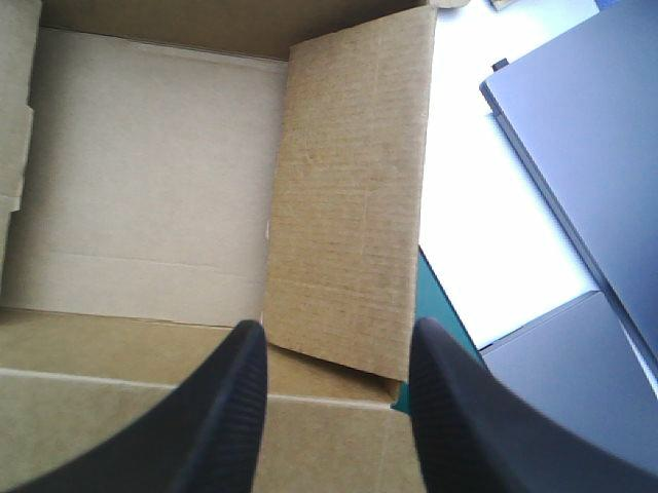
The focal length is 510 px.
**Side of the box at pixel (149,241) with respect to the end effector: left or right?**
Left

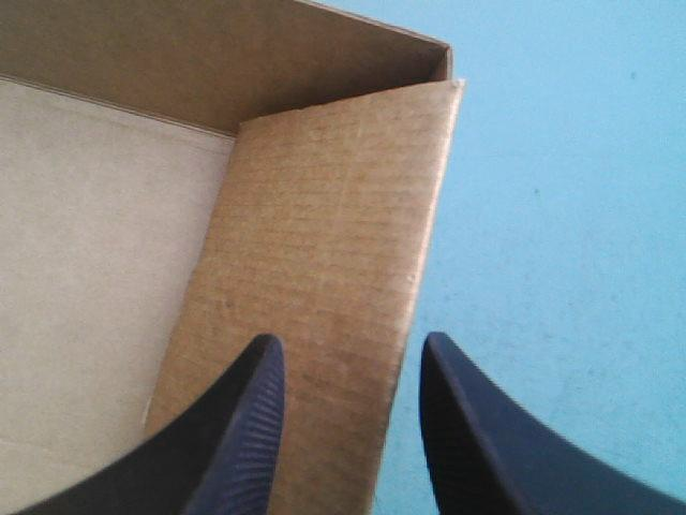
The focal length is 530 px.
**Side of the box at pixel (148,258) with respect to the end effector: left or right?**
Left

